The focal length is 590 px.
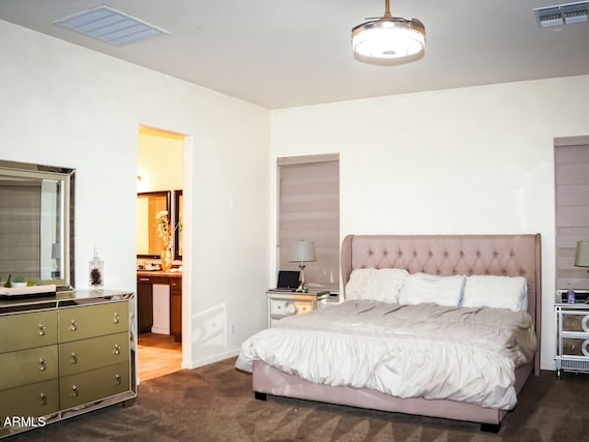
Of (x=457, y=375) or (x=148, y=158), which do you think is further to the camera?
(x=148, y=158)

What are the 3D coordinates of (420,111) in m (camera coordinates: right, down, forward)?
(1.32, -1.15, 6.13)

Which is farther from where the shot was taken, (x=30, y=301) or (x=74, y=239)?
(x=74, y=239)

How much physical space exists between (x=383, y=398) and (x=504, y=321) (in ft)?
3.89

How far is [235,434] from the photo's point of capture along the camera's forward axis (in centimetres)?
378

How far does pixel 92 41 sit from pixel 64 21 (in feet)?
1.57

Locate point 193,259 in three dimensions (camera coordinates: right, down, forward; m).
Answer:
(-0.99, 0.37, 5.72)

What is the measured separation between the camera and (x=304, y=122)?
6.78m

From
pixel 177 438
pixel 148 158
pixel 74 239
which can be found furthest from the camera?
pixel 148 158

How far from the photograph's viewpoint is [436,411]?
3.86 meters

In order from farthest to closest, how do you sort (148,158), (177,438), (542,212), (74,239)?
1. (148,158)
2. (542,212)
3. (74,239)
4. (177,438)

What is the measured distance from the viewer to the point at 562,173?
554 cm

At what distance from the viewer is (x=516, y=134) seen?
570 centimetres

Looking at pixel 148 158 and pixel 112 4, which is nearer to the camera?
pixel 112 4

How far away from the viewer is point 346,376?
4.07 metres

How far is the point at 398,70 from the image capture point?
209 inches

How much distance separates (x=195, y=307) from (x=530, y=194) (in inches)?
135

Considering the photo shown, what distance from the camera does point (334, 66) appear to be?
519 cm

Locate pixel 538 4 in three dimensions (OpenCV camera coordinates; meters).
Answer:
(1.58, -1.40, 3.78)

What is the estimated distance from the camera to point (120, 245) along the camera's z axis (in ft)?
16.4

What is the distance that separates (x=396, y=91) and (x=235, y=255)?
242 cm

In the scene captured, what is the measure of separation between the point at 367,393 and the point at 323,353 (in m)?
0.41

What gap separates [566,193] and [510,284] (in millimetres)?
1101
